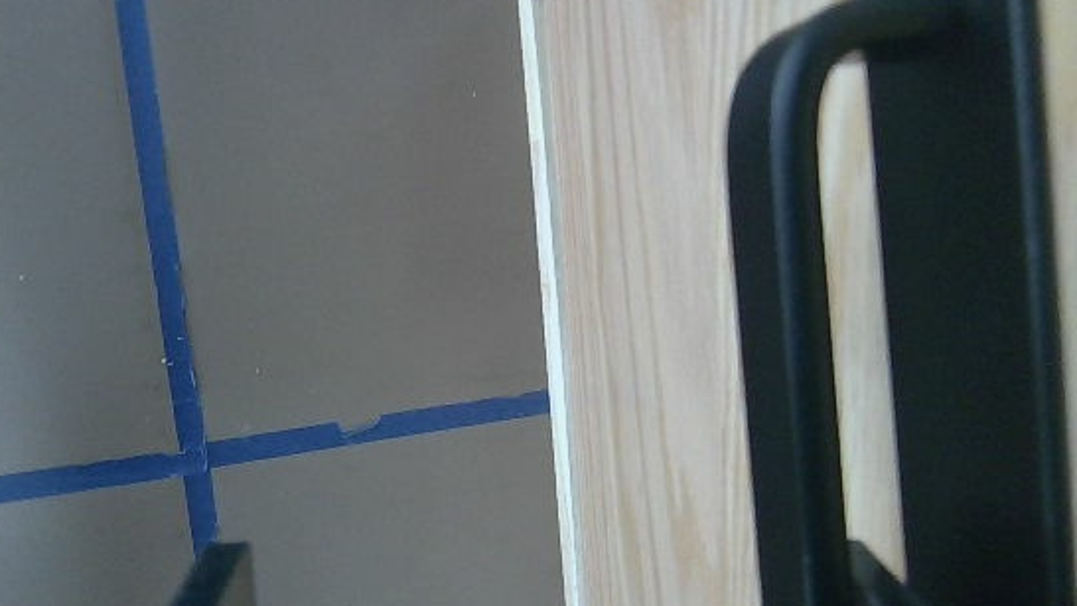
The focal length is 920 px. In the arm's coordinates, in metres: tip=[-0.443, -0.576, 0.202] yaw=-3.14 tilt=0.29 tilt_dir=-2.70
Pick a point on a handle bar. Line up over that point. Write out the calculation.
Handle bar: pixel (791, 370)
Spot straight below the gripper: (369, 408)
Gap right in the image ≈ 0.028 m
Gap up in the image ≈ 0.037 m
Image right, in the arm's axes = (cos(yaw), sin(yaw)) = (cos(-3.14), sin(-3.14)) = (-1.000, -0.002)
Image up, in the arm's axes = (-sin(yaw), cos(yaw)) = (0.002, -1.000)
Move = gap right × image right + gap up × image up = 0.028 × (-1.000, -0.002) + 0.037 × (0.002, -1.000) = (-0.028, -0.037) m
Goal = tip + move = (-0.443, -0.576) + (-0.028, -0.037) = (-0.471, -0.613) m
Distance to move = √((-0.028)² + (-0.037)²) = 0.046 m
Lined up already (within 0.02 m)? 0.046 ≥ 0.02, so no
